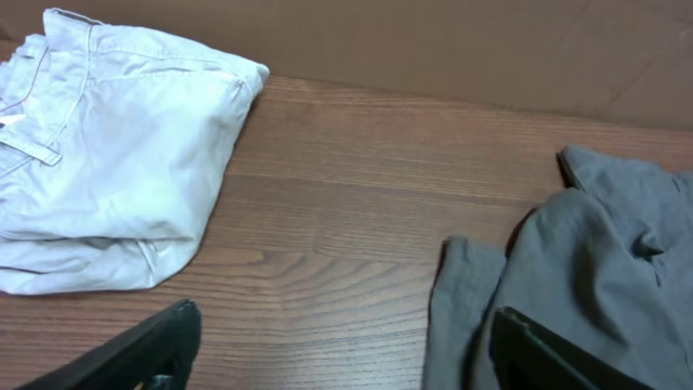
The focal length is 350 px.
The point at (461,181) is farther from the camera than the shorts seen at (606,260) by 9.4 cm.
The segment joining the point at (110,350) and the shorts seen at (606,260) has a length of 38.9 cm.
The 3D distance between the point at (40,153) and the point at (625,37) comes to 63.0 cm.
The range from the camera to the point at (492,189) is 42.1 cm.
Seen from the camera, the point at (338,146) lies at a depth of 42.2 cm.
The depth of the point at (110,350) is 6.5 cm.
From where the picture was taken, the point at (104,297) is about 29.4 cm away.
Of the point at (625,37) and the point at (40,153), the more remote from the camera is the point at (625,37).
